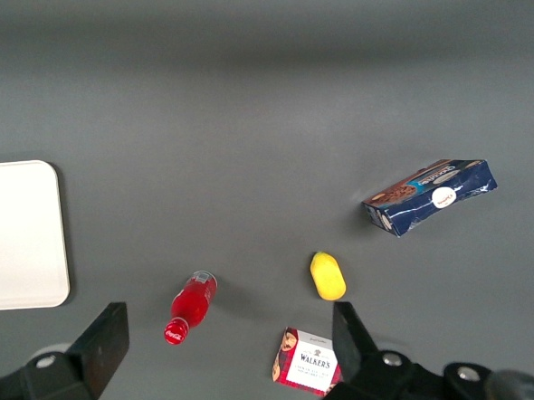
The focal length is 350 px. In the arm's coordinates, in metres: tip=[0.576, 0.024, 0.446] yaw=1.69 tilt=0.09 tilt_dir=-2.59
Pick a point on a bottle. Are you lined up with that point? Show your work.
Bottle: pixel (191, 305)
Going straight down, the gripper lands at: (254, 205)
Gap right in the image ≈ -0.090 m
Gap up in the image ≈ -0.129 m
Image right, in the arm's axes = (cos(yaw), sin(yaw)) = (cos(1.69), sin(1.69)) = (-0.119, 0.993)
Image up, in the arm's axes = (-sin(yaw), cos(yaw)) = (-0.993, -0.119)
Move = gap right × image right + gap up × image up = -0.090 × (-0.119, 0.993) + (-0.129) × (-0.993, -0.119) = (0.139, -0.074) m
Goal = tip + move = (0.576, 0.024) + (0.139, -0.074) = (0.715, -0.050) m
Length of the move = √(0.139² + (-0.074)²) = 0.157 m
Lined up (within 0.02 m)? 0.157 ≥ 0.02, so no
